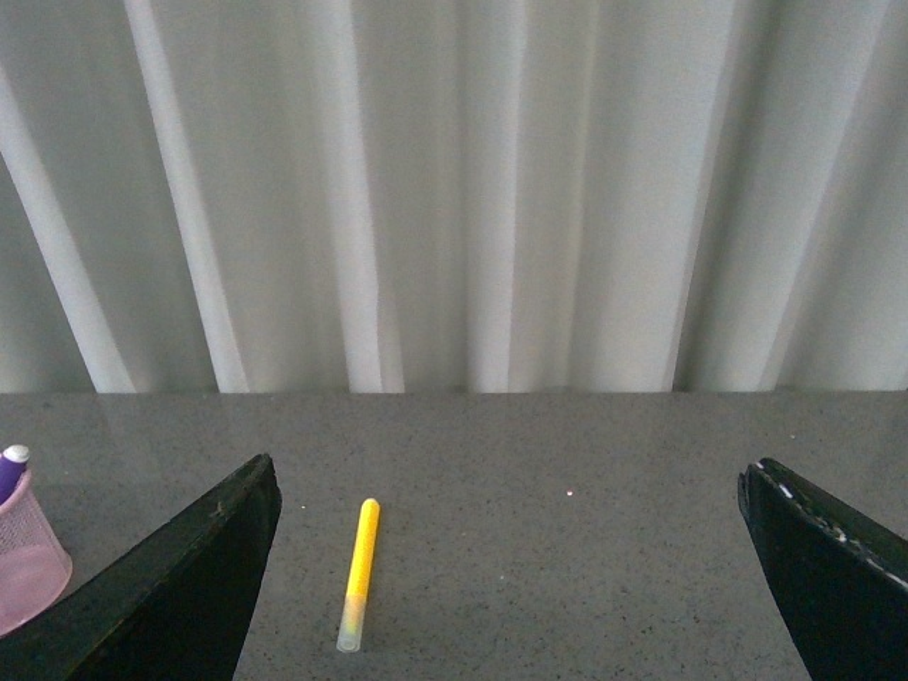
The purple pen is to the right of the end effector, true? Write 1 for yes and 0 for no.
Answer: 0
